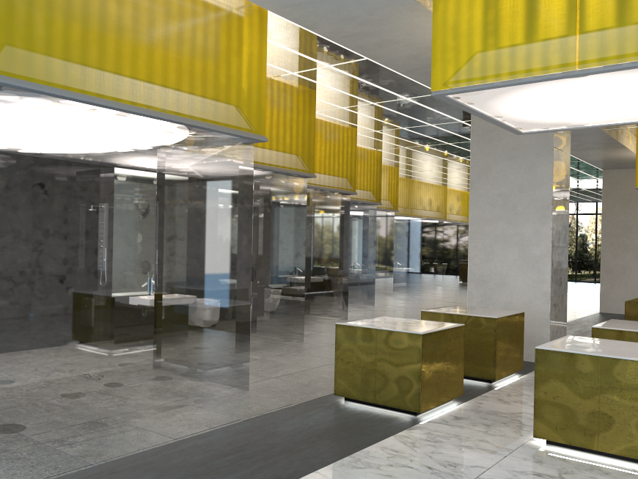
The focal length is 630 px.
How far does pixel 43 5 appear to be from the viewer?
6.29 metres

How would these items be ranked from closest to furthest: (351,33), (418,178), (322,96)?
(351,33) < (322,96) < (418,178)

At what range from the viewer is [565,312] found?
48.9ft

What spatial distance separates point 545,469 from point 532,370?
6.13m

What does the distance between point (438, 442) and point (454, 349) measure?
2.12 m

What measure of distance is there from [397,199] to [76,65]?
78.6 feet

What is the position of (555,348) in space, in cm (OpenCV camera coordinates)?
(266, 126, 801)

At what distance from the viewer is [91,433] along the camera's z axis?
6.92 meters

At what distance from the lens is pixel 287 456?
680 centimetres

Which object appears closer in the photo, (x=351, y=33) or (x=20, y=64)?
(x=20, y=64)

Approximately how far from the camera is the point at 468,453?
7.47 meters

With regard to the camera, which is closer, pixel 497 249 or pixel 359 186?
pixel 497 249

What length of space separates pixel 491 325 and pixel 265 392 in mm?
4090

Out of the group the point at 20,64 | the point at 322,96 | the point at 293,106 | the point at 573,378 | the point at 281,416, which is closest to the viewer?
the point at 20,64

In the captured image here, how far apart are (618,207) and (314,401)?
20421 mm

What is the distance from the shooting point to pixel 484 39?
25.5 feet

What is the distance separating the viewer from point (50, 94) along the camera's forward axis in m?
6.38

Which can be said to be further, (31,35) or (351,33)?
(351,33)

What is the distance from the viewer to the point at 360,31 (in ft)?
30.6

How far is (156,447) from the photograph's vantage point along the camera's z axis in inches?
263

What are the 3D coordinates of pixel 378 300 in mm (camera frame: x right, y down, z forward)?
(2392, 2570, 27574)

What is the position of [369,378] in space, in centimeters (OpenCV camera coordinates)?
(66, 195, 909)

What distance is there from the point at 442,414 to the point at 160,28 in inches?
252
